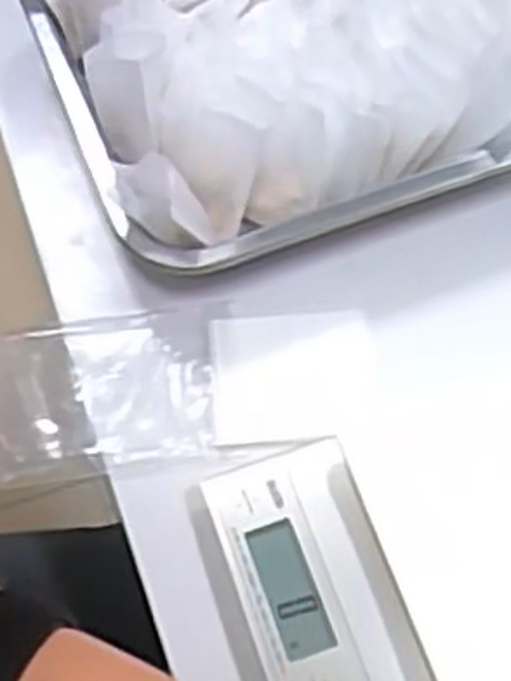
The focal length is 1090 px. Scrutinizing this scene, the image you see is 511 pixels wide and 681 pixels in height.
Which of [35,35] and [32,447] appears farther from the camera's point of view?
[35,35]

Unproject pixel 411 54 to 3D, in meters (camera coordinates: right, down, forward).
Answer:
(0.081, -0.148, 0.565)

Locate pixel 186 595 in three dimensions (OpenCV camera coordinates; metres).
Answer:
(-0.032, 0.120, 0.516)

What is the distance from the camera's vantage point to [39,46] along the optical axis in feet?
2.143

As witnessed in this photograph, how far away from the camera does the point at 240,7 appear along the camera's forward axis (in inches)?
24.43

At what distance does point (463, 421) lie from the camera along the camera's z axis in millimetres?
545

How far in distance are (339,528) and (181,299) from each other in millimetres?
152

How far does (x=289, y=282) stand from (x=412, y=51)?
0.135m

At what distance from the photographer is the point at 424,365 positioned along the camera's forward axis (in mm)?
547

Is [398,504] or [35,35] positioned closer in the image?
[398,504]

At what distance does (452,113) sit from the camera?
1.857 ft

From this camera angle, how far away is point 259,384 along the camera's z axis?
21.56 inches

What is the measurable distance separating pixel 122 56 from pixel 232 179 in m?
0.083

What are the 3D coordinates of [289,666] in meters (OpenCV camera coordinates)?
(0.015, 0.140, 0.467)

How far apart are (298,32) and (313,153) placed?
6.8 centimetres

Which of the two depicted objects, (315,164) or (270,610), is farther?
(315,164)

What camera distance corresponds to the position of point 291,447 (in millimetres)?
525

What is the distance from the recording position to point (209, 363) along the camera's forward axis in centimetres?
56.0

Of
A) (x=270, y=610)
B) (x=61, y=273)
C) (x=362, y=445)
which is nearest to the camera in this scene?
(x=270, y=610)

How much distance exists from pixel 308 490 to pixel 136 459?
0.089 metres

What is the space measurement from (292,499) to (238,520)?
0.087 ft

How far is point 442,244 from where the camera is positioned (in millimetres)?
584

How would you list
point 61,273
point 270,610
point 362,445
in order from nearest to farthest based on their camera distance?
point 270,610, point 362,445, point 61,273
